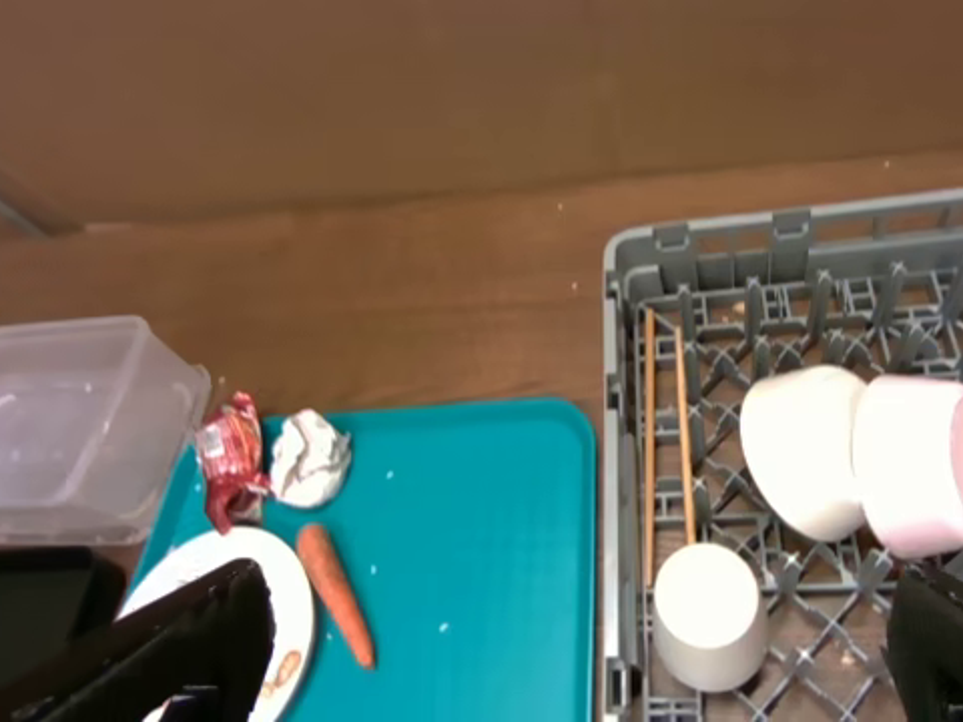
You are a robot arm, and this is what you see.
How far past the fingertips, in the pointing direction, is the small white cup at column 711, row 610? Answer: roughly 192 mm
Should the jaws be shifted right to match up with the small white cup at column 711, row 610? Answer: yes
